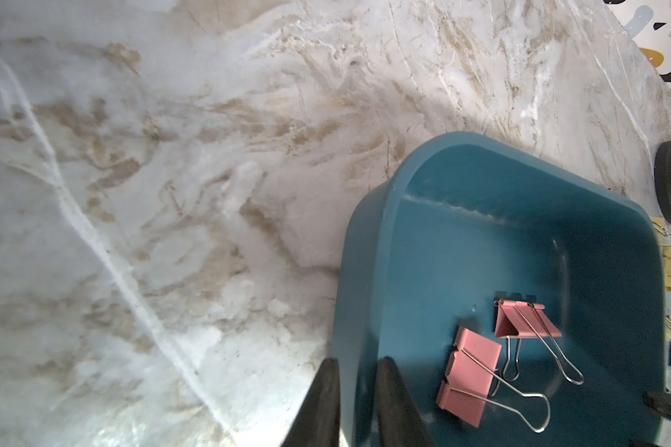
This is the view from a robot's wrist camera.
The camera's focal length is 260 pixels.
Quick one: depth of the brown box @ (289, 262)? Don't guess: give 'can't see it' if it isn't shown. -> can't see it
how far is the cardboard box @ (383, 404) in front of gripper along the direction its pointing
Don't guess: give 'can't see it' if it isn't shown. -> can't see it
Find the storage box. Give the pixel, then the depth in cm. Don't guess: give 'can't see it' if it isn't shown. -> (475, 242), 20 cm
